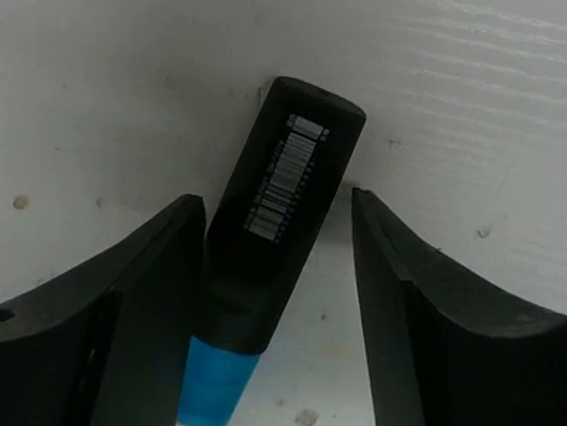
Input: To pick up the black marker, how wide is it across? Use a full sentence.
Output: In reality, the black marker is 1.0 inches wide.
Input: In this picture, how far from the camera is the blue cap? Use a full sentence.
Output: The range from the camera to the blue cap is 6.2 inches.
